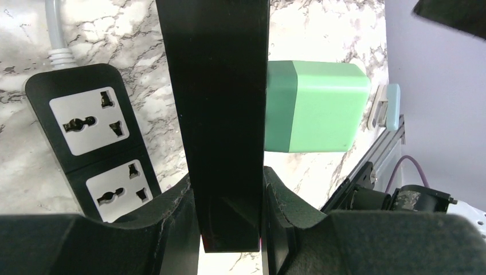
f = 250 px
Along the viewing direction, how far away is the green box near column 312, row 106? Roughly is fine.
4 inches
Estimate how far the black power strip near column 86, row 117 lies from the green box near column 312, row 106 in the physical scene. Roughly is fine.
5 inches
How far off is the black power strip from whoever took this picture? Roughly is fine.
6 inches
